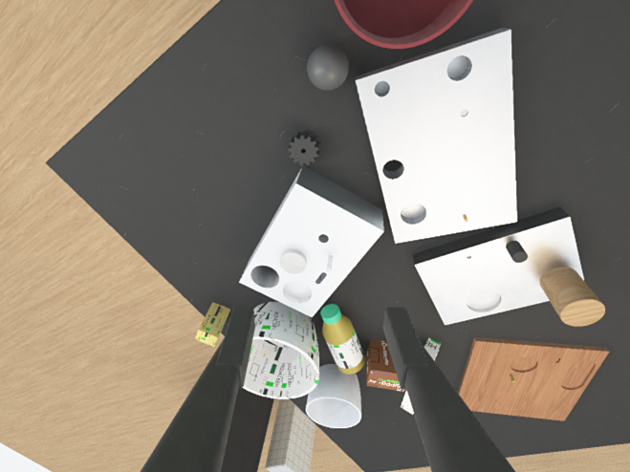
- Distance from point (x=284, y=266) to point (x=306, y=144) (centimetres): 16.0 centimeters
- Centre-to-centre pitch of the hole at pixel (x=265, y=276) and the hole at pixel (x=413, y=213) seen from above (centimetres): 21.4 centimeters
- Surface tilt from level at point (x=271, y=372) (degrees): 79 degrees
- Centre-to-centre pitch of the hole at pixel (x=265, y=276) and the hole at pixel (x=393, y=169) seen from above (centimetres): 22.3 centimeters
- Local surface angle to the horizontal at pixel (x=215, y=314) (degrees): 90 degrees
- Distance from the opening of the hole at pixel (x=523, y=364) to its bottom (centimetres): 0.4 centimeters
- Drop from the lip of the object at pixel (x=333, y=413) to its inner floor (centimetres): 6.5 centimeters
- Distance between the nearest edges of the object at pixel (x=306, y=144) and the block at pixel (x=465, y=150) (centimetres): 5.9 centimeters
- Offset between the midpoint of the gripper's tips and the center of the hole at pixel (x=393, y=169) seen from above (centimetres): 8.9 centimeters
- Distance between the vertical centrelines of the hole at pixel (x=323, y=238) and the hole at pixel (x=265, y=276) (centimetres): 10.9 centimeters
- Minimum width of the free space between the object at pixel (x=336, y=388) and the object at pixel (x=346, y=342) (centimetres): 3.5 centimeters
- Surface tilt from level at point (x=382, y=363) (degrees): 90 degrees
